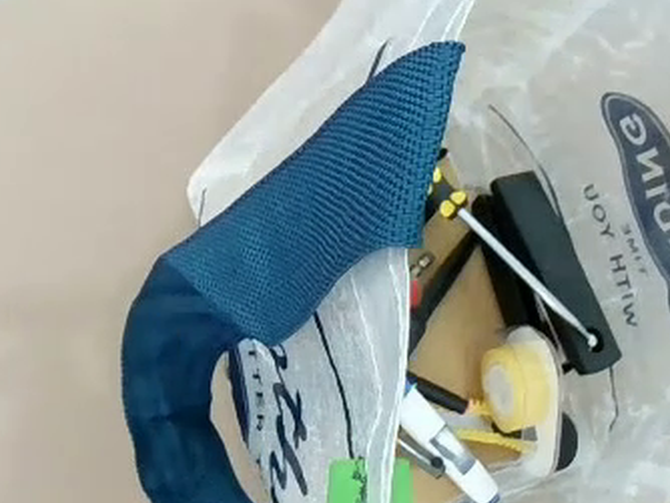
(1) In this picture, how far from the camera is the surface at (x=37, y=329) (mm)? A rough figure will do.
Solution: ~376 millimetres.
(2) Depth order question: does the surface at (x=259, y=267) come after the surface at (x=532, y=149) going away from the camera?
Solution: No.
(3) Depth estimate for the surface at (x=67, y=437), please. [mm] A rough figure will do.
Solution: ~371 millimetres.
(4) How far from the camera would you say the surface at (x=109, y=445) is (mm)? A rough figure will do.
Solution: ~375 millimetres.
